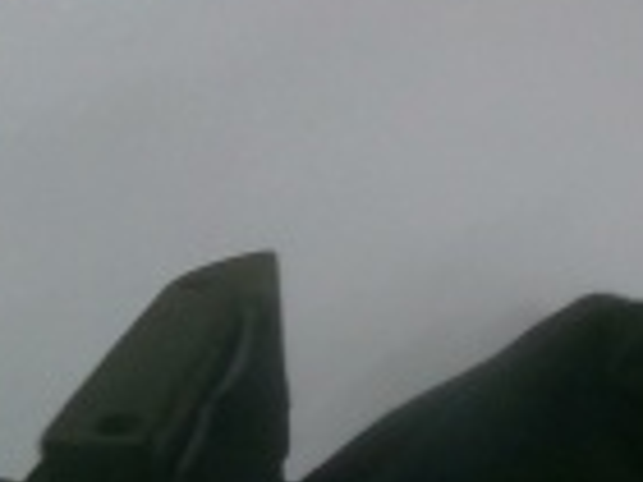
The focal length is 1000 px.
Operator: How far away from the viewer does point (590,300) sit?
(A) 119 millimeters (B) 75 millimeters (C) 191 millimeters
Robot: C
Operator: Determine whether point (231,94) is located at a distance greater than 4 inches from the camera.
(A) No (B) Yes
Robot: B
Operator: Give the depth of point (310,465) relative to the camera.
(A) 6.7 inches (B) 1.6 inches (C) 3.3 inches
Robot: A
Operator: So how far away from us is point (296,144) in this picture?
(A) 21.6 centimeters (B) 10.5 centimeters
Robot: A
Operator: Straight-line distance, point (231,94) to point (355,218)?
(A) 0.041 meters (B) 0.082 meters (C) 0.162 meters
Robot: A
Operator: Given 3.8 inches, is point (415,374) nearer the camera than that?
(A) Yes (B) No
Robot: B
